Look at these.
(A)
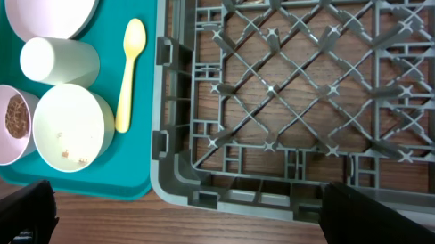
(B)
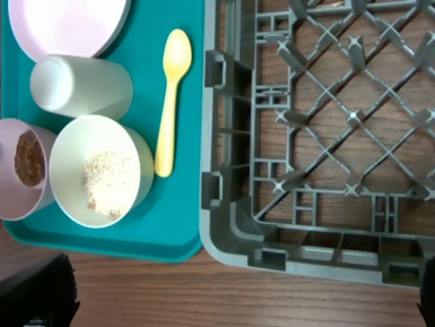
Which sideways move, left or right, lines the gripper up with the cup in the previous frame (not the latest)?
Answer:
Left.
